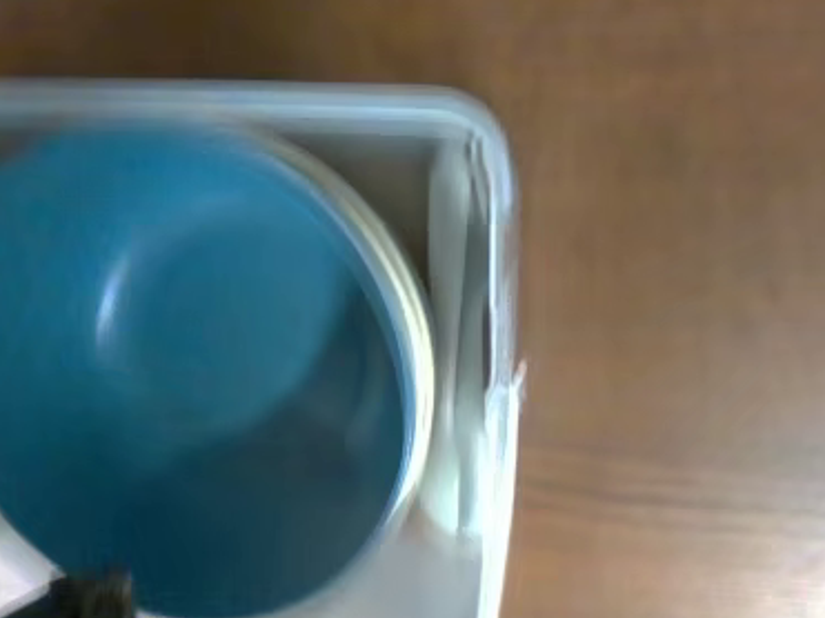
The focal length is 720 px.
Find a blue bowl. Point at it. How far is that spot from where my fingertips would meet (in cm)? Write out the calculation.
Where the fingertips would meet: at (479, 602), depth: about 9.5 cm
Blue bowl: at (172, 363), depth: about 29.8 cm
Ahead = object depth - fingertip depth = 29.8 - 9.5 = 20.3 cm
Right of the fingertips: about -12.7 cm
Down from the fingertips: about -2.4 cm
Total distance = sqrt(ahead^2 + right^2 + down^2) = sqrt(20.3^2 + (-12.7)^2 + (-2.4)^2) = 24.1 cm
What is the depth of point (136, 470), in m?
0.289
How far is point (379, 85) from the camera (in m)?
0.288
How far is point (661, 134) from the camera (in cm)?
27.1
